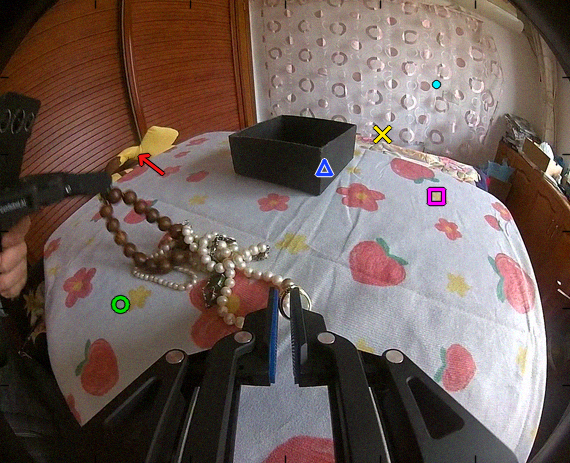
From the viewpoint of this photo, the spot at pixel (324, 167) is 22 cm away.
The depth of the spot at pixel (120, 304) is 14 cm.
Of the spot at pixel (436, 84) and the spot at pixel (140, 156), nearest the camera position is the spot at pixel (140, 156).
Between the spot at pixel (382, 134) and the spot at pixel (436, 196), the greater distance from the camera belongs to the spot at pixel (382, 134).
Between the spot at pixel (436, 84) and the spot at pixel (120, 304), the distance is 218 cm.
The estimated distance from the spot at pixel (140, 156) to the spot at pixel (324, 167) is 69 cm.
